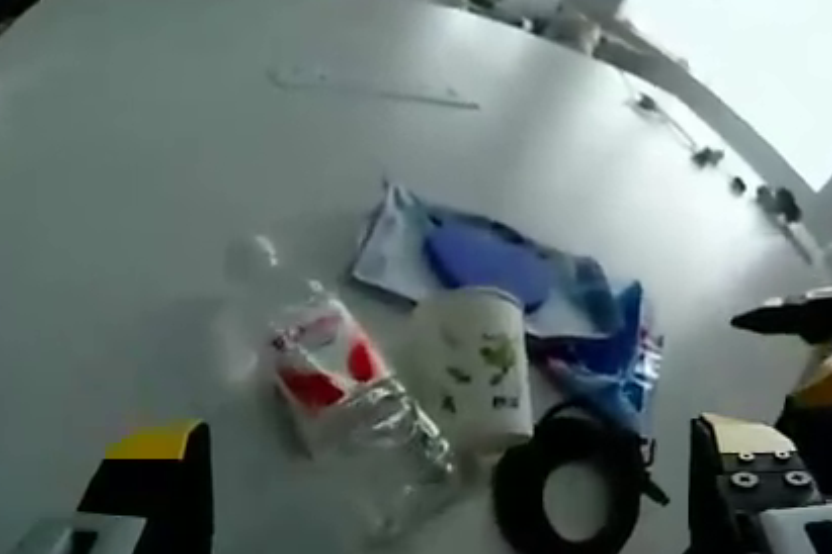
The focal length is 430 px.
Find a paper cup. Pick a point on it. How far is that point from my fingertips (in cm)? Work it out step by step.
Where the fingertips would meet: at (430, 411), depth ≈ 12.4 cm
Paper cup: at (466, 344), depth ≈ 22.1 cm
Ahead = object depth - fingertip depth = 22.1 - 12.4 = 9.7 cm
Right of the fingertips ≈ 1.7 cm
Down from the fingertips ≈ 0.1 cm
Straight-line distance = √(ahead² + right² + down²) = √(9.7² + 1.7² + 0.1²) = 9.8 cm
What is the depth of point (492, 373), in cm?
21.3
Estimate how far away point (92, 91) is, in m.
0.314
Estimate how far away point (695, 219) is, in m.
0.669
